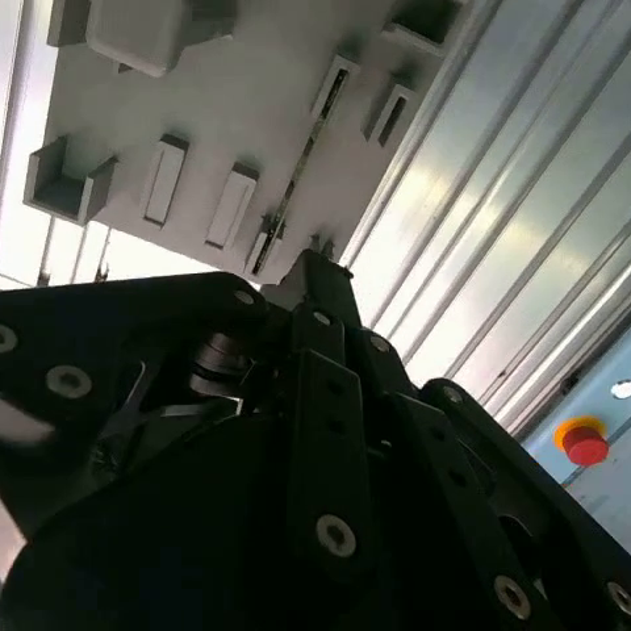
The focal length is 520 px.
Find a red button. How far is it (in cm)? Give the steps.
Location: (585, 447)
Opposite edges: (576, 427), (594, 464)
Size in pixels = √((594 − 576)² + (464 − 427)²) = 41 px
Actual size ≈ 3.1 cm
Depth = focal length × actual size / size in pixels = 520 × 3.1 / 41 = 39.3 cm
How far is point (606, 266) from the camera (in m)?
0.360
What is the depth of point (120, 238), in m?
0.370
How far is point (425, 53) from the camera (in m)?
0.291
